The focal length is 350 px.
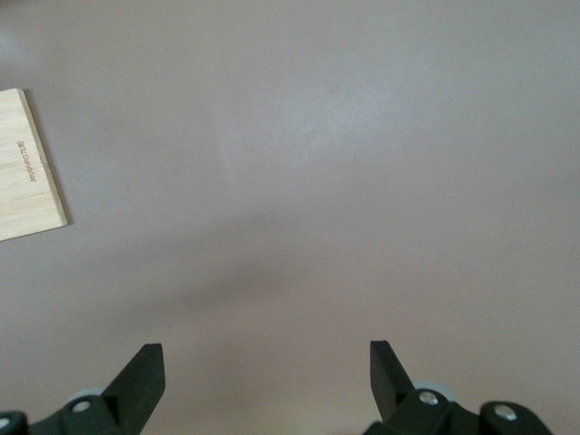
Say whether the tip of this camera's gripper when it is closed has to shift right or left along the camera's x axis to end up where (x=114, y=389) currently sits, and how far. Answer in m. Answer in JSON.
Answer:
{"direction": "left", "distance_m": 0.047}

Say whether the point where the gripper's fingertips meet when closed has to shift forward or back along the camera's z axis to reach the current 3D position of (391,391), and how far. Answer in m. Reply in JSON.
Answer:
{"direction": "back", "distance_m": 0.046}

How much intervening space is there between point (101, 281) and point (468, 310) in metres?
0.691

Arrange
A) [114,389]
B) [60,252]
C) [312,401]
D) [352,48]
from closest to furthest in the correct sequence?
[114,389] → [352,48] → [60,252] → [312,401]

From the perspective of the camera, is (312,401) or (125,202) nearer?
(125,202)

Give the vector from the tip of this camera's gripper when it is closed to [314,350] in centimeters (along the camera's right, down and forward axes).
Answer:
(5.3, 19.2, 50.6)

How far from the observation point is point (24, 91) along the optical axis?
0.589 metres

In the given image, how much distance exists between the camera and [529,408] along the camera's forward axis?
2.277 ft

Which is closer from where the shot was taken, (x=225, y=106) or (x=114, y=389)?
(x=114, y=389)

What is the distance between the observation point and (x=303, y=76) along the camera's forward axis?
592 mm

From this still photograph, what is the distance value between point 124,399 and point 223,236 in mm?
523

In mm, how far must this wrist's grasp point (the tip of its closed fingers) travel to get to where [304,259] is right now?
480

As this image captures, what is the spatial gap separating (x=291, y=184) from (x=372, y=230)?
16.9cm

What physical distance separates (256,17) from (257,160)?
235mm

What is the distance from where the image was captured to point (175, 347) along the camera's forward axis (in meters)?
0.665

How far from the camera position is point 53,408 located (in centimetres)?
68.1

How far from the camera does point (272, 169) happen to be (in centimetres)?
61.6

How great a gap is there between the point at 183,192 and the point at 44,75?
30.0 cm

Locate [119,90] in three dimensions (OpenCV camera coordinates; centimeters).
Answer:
(-29.4, -21.9, 59.2)

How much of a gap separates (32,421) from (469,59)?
1056 mm

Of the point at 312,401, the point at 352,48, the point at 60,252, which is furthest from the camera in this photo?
the point at 312,401

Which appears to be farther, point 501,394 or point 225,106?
point 501,394

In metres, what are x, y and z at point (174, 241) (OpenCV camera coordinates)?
(-0.213, 0.041, 0.634)

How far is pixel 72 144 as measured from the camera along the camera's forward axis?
604 millimetres

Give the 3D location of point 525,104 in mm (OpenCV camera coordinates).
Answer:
(405, -199, 603)

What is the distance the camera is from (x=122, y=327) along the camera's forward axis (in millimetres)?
658

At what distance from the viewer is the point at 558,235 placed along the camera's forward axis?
2.100 ft
